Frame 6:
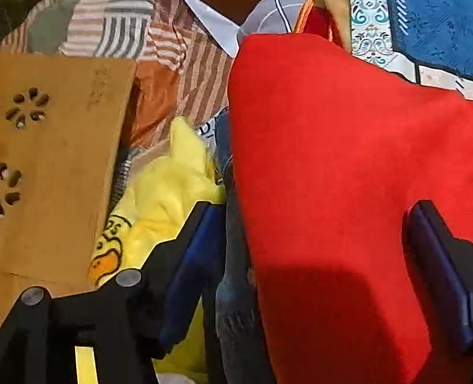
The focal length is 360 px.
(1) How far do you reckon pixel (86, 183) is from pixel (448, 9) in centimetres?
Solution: Close to 54.2 cm.
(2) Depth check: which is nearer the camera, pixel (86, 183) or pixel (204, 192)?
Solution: Pixel (204, 192), it seems.
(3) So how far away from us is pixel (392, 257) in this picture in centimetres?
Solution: I'd estimate 9.7 cm.
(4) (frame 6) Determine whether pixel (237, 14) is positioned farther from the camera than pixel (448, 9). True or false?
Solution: true
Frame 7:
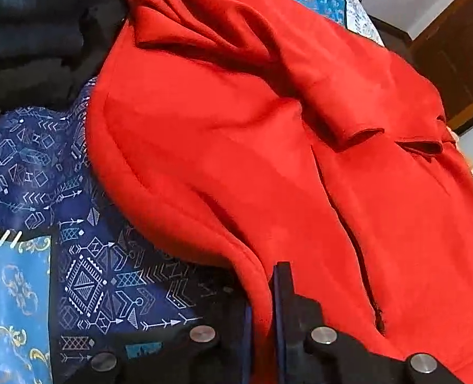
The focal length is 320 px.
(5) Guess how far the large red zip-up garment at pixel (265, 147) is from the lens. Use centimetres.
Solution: Estimated at 20.8 cm.
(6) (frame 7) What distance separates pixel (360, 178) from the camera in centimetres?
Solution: Estimated at 23.4 cm.
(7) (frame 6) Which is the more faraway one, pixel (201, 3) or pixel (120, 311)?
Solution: Farther: pixel (201, 3)
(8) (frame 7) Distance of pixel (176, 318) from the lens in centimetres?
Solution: 17.0 cm, roughly.
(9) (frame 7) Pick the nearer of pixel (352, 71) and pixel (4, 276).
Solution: That would be pixel (4, 276).
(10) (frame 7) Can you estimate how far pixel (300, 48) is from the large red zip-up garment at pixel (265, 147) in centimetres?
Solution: Best guess: 10.9 cm.
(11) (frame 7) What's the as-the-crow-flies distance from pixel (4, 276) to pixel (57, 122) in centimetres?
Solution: Approximately 14.0 cm.
